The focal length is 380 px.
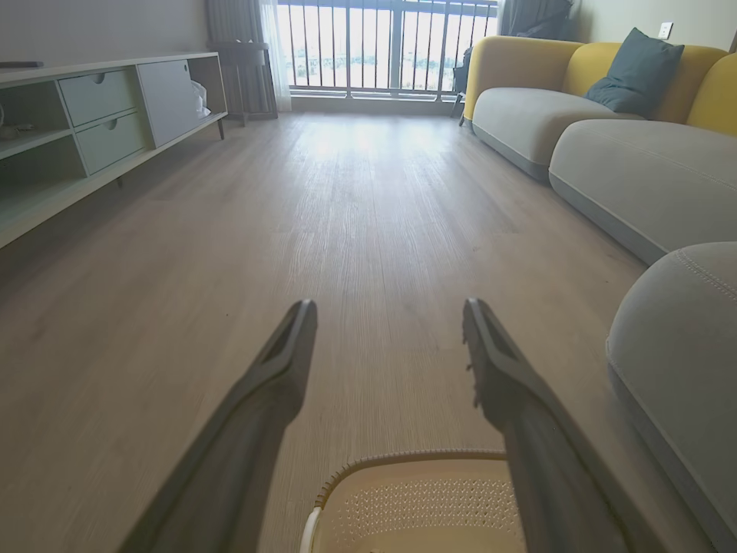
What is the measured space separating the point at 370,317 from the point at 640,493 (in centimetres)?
60.6

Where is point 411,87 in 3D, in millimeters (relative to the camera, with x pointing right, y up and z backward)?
(391, 1750, -3409)

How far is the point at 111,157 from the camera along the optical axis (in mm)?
1271

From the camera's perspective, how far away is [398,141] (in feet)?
7.863

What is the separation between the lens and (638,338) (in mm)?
562

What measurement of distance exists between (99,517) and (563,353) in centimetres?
87.2

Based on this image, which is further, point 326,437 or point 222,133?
point 222,133

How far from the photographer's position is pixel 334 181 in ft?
5.704

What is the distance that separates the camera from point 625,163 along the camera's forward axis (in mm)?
1126

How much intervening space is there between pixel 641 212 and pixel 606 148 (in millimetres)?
299

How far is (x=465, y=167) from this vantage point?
6.437 feet

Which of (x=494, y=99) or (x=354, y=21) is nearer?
(x=494, y=99)

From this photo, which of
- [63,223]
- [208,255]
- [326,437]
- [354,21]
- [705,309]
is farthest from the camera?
[354,21]

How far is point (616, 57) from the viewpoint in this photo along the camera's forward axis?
1736 millimetres

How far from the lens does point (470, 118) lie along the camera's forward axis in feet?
8.723

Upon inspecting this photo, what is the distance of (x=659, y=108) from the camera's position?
1501mm

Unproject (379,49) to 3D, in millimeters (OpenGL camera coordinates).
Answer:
(94, 2001, -3238)

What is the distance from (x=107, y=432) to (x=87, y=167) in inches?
33.83

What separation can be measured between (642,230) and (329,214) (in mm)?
1046

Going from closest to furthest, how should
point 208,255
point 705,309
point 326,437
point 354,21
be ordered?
point 705,309
point 326,437
point 208,255
point 354,21

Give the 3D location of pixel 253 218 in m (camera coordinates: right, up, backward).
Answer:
(-0.413, 0.210, -1.390)

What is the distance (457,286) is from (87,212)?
4.452 ft

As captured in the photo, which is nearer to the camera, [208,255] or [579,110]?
[208,255]
